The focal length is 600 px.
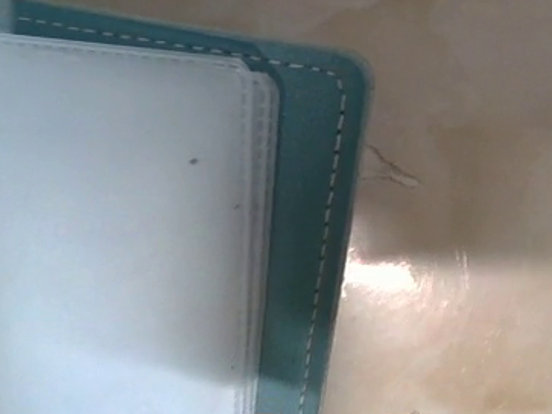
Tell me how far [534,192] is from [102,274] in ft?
0.260

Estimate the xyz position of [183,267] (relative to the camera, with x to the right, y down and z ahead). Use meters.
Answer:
(-0.015, 0.010, 0.098)

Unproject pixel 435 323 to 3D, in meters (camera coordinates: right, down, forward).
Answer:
(0.033, 0.024, 0.123)

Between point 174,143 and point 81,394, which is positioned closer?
point 174,143

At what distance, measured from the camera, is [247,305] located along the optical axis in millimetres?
101

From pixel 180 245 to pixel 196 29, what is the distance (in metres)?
0.035

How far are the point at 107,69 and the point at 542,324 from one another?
0.097 meters

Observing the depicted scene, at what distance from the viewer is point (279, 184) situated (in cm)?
9.4

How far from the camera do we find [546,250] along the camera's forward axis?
0.114 m

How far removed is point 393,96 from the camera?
0.105 metres

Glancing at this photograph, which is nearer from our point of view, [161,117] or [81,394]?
[161,117]

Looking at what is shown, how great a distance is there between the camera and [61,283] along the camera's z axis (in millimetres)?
104

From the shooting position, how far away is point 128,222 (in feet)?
0.318

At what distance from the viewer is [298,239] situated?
100 mm

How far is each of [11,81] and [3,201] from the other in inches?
0.78

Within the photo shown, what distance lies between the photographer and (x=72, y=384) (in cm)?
11.2

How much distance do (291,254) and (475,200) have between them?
3.8 cm

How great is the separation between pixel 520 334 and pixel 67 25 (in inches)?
4.07

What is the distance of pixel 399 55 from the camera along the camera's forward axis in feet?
0.336

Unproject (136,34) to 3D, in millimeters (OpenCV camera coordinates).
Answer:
(-21, -26, 91)
